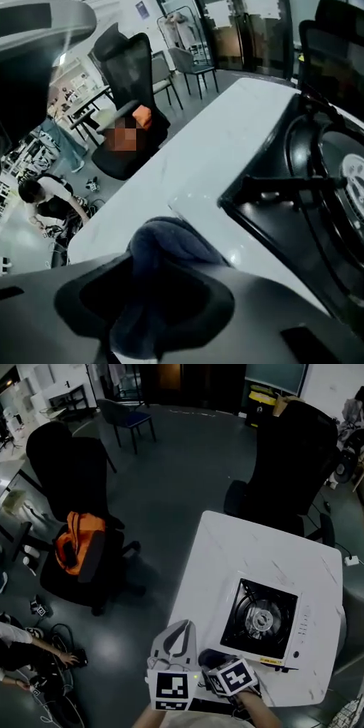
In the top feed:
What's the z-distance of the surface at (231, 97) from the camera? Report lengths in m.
about 0.322 meters
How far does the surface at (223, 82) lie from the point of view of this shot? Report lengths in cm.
about 215.9 centimeters
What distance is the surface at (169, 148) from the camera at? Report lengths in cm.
about 25.6 centimeters
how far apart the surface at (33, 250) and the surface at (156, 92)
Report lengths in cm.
about 276.7 centimeters
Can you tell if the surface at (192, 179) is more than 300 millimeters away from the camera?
no
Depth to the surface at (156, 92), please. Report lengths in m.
about 1.501 meters
